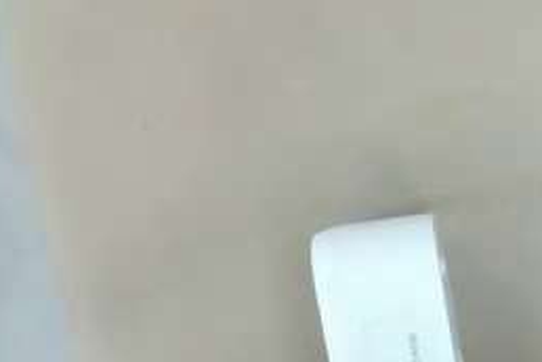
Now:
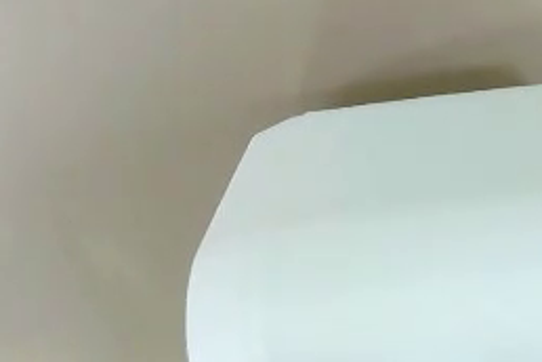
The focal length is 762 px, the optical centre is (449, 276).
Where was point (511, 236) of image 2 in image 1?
[397, 217]
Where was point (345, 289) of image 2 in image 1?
[352, 228]
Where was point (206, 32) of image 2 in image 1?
[313, 194]
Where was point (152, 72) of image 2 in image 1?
[291, 209]
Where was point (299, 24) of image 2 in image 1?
[347, 192]
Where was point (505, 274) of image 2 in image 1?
[394, 224]
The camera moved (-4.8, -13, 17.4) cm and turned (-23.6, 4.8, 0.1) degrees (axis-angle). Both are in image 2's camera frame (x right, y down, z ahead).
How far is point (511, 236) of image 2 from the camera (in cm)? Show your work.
Same point in image 1: (397, 217)
Lens distortion: small
Corrected for the turn = (397, 217) rotated by (23.6, -4.8, -0.1) degrees = (320, -132)
Parallax in y = -132 - 236 = -368 px
Pixels from centre = -132 - 276 = -408 px
Depth = (focal length * move down - pixels from centre * move ahead) / parallax = (762 * (-13) - (-408) * 17.4) / (-368) = (-9906 - (-7099.2)) / (-368) = -2806.8 / (-368) = 7.6 cm
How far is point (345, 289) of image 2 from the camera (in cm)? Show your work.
Same point in image 1: (352, 228)
Lens distortion: small
Corrected for the turn = (352, 228) rotated by (23.6, -4.8, -0.1) degrees = (269, -119)
Parallax in y = -119 - 289 = -408 px
Pixels from centre = -119 - 276 = -395 px
Depth = (focal length * move down - pixels from centre * move ahead) / parallax = (762 * (-13) - (-395) * 17.4) / (-408) = (-9906 - (-6873)) / (-408) = -3033 / (-408) = 7.4 cm
